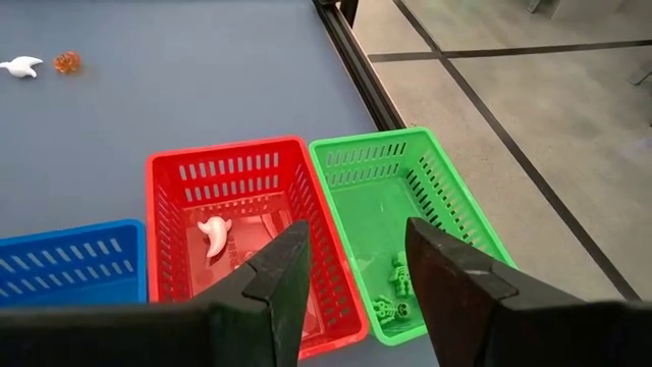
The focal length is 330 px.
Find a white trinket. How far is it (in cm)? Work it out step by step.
Pixel: (213, 237)
Opposite edges: (213, 217), (222, 249)
Span in the image = sqrt((222 - 213)**2 + (249 - 217)**2) = 33 px
Actual span ~ 2.5 cm
Distance from the camera = focal length * actual span / span in the image = 330 * 2.5 / 33 = 25.0 cm
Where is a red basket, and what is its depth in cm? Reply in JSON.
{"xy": [255, 174], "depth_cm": 27.0}
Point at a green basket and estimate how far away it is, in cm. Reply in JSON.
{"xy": [428, 162], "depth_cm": 29.2}
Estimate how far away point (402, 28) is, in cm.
216.4
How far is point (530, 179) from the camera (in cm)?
153.6
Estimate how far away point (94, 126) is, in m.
0.306
